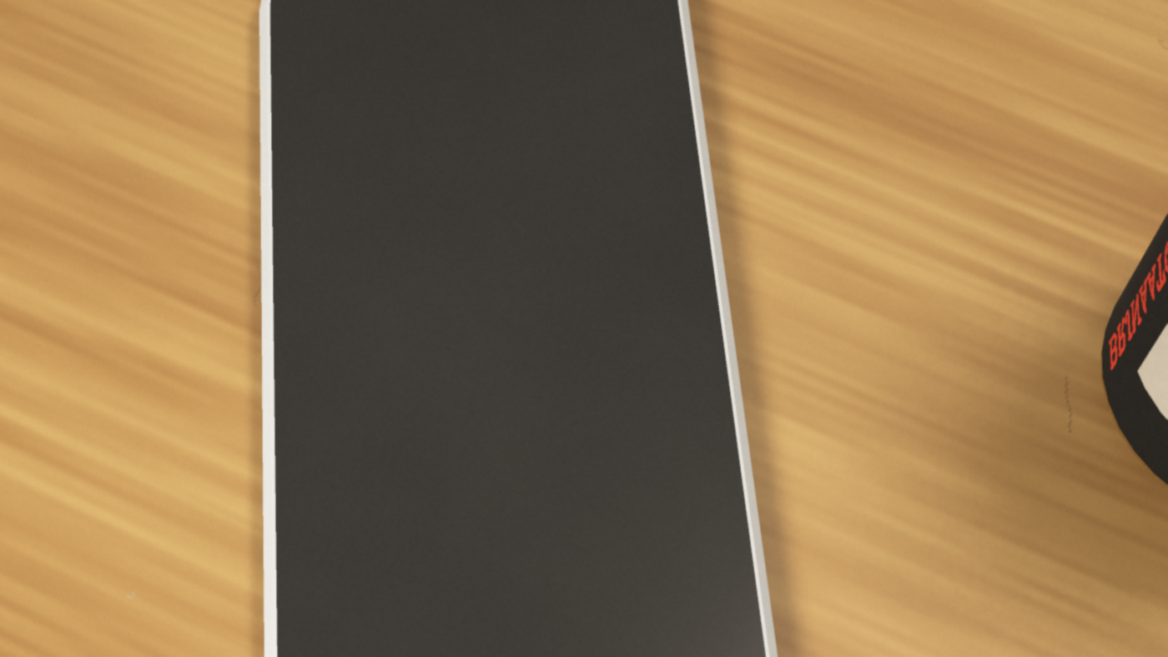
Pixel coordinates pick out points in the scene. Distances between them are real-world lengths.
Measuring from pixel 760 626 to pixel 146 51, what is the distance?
152 millimetres

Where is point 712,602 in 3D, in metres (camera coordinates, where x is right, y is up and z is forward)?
(0.019, -0.041, 0.292)

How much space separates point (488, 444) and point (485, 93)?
6.7cm

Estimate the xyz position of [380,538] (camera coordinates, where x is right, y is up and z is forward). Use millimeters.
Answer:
(-31, -32, 296)

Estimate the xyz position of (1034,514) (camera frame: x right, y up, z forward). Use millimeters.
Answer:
(72, -30, 310)

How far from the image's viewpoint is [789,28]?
1.161 feet

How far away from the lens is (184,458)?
0.310 meters

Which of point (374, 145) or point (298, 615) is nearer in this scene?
point (298, 615)

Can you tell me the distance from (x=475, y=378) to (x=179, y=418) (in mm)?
49

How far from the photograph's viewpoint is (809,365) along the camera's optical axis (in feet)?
1.054

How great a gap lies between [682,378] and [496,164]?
1.98 inches

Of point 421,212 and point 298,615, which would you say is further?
point 421,212

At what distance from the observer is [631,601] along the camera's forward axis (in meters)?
0.292

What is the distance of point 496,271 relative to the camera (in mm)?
318

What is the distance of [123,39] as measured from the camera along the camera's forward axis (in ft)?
1.141

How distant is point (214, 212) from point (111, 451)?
47 mm

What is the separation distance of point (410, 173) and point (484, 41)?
30 mm

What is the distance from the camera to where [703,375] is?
310 mm

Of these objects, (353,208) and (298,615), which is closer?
(298,615)

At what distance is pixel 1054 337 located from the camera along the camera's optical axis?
1.067ft

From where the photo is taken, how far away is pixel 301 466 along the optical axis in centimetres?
30.1
